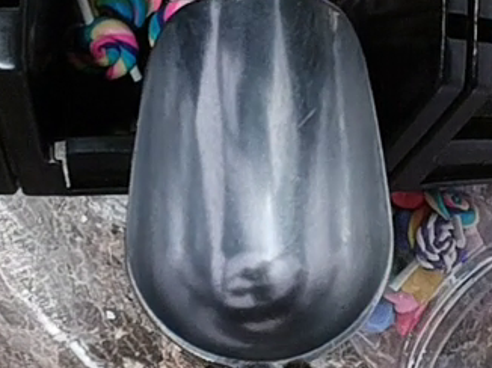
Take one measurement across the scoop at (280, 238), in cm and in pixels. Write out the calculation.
Actual size ≈ 5.5 cm
Endpoints: (127, 238), (391, 238)
Size in pixels = 391 − 127 = 264 px
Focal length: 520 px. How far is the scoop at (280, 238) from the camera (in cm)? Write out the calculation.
Depth = focal length × actual size / size in pixels = 520 × 5.5 / 264 = 10.8 cm
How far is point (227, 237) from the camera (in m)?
0.099
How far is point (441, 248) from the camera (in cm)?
19.1
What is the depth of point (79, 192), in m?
0.149
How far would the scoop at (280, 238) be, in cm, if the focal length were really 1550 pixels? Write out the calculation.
Depth = focal length × actual size / size in pixels = 1550 × 5.5 / 264 = 32.3 cm
